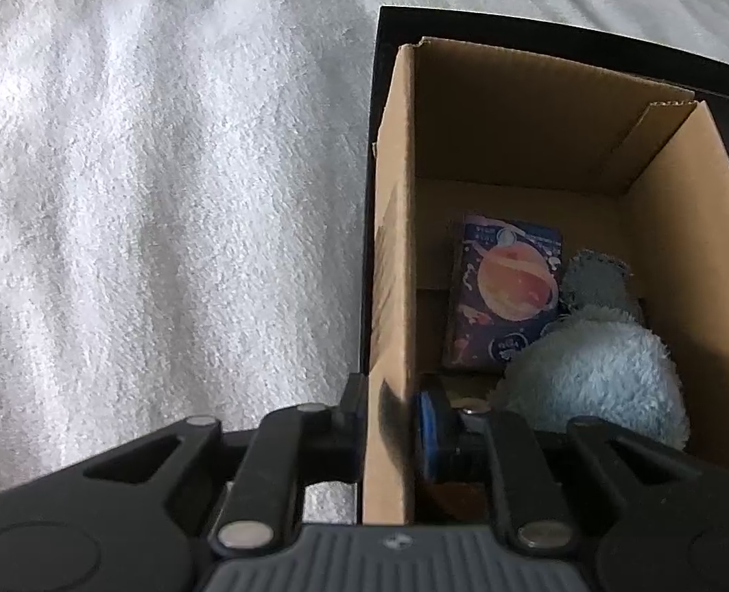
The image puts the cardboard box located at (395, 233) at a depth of 16.1 centimeters.
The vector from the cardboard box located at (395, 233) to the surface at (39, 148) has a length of 26.7 centimeters.
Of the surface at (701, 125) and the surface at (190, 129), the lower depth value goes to the surface at (701, 125).
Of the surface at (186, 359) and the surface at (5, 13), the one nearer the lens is the surface at (186, 359).
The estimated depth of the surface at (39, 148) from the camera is 27.9 centimeters.
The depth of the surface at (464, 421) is 10.3 centimeters.
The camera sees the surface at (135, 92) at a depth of 29.6 centimeters.
